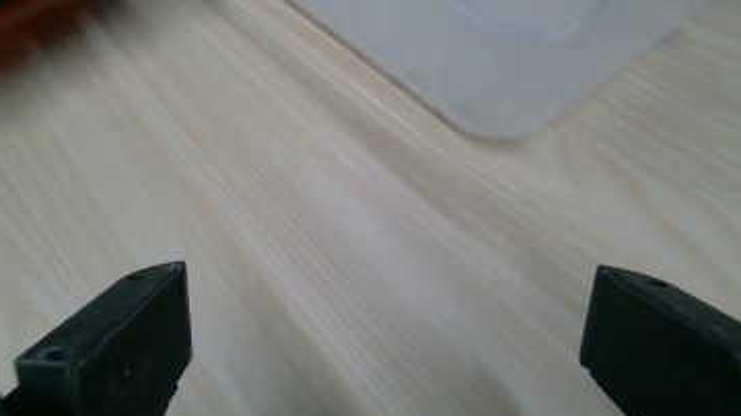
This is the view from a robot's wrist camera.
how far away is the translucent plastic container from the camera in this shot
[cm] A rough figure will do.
around 13cm
